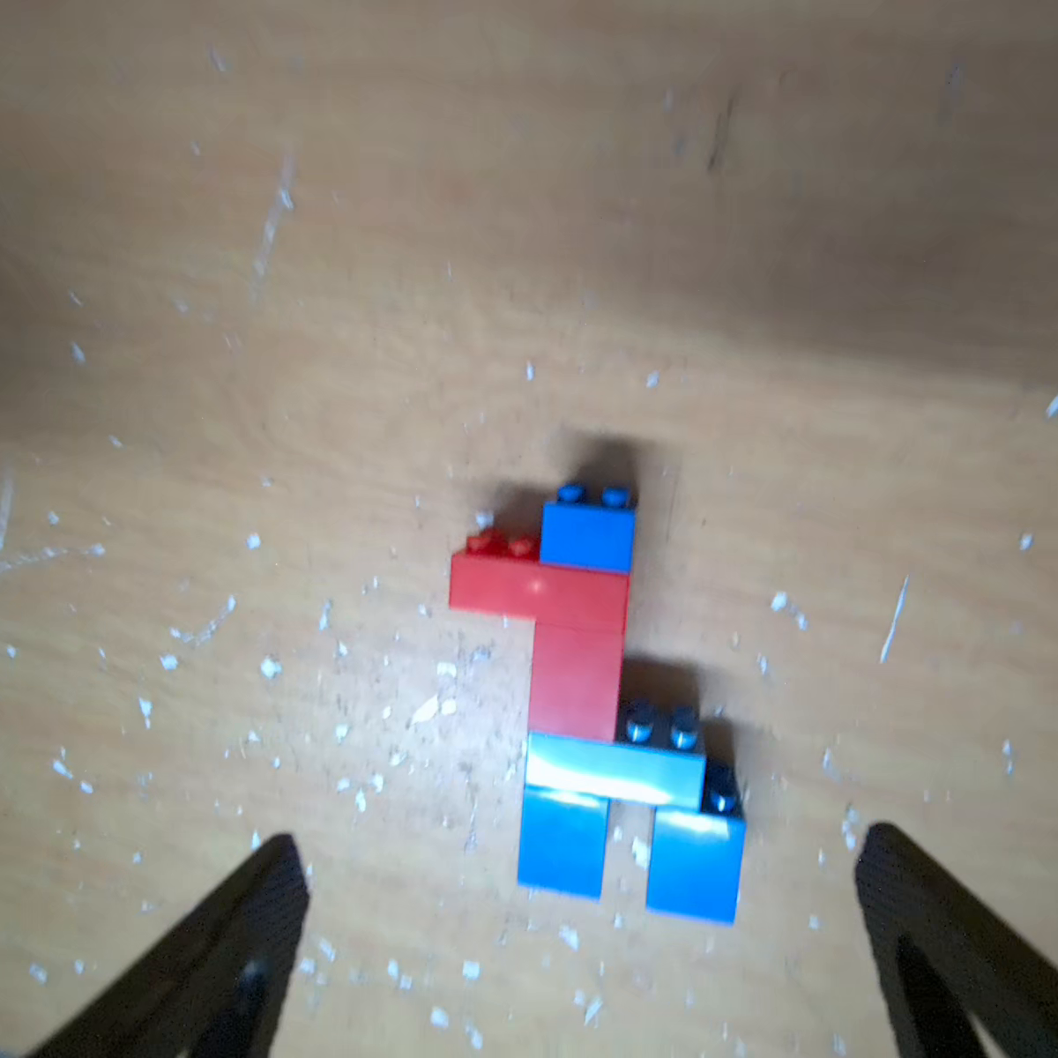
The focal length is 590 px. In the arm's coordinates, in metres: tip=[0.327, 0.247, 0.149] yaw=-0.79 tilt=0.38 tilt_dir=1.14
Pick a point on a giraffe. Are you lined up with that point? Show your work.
Giraffe: pixel (590, 698)
Spot straight below the gripper: (613, 653)
Offset right in the picture: about -0.008 m
Offset up in the picture: about -0.015 m
Picture right, in the arm's axes = (cos(yaw), sin(yaw)) = (cos(-0.79), sin(-0.79)) = (0.704, -0.710)
Picture up, in the arm's axes = (-sin(yaw), cos(yaw)) = (0.710, 0.704)
Move = offset right * picture right + offset up * picture up = -0.008 * (0.704, -0.710) + (-0.015) * (0.710, 0.704) = (-0.016, -0.005) m
New position = tip + move = (0.327, 0.247) + (-0.016, -0.005) = (0.311, 0.242) m
Distance to move = sqrt((-0.016)^2 + (-0.005)^2) = 0.017 m
Lined up (within 0.02 m)? 0.017 < 0.02, so yes
